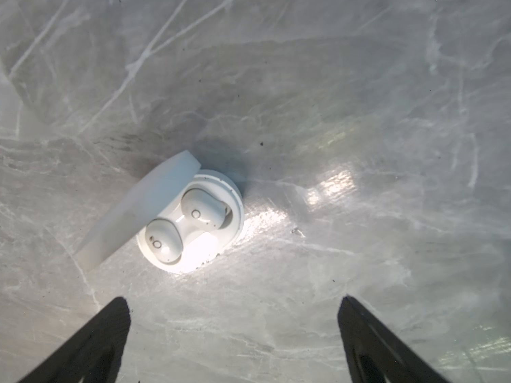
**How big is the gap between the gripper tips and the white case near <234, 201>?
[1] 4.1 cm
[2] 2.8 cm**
1

